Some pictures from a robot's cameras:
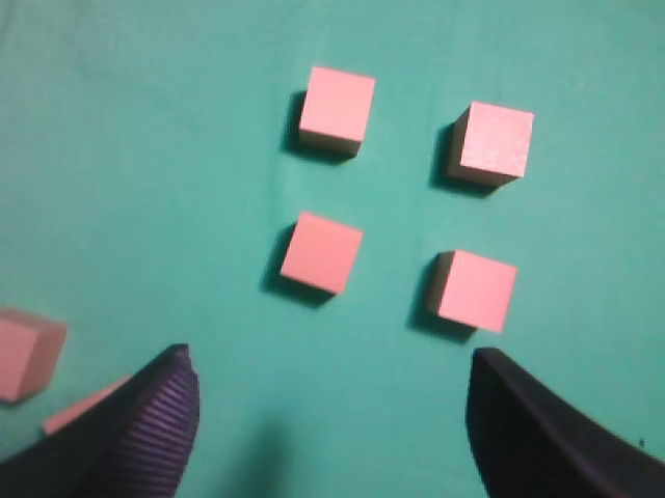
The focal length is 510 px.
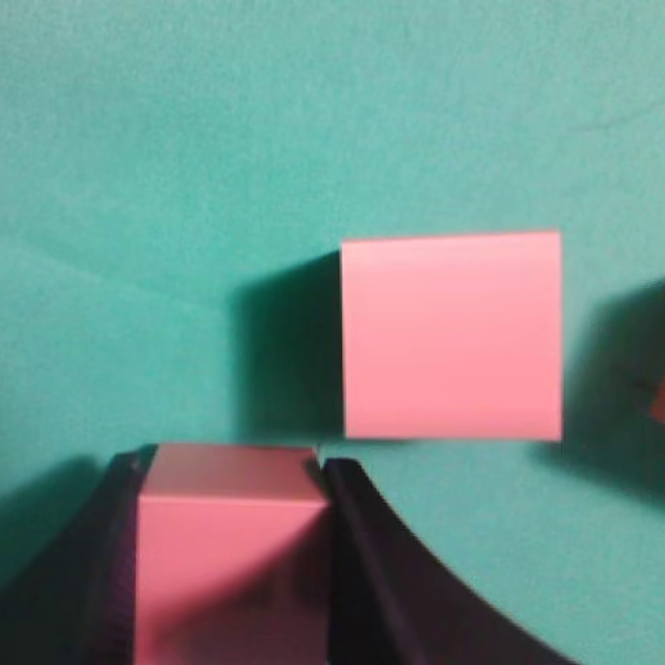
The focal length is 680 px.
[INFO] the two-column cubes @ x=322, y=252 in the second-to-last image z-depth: 232mm
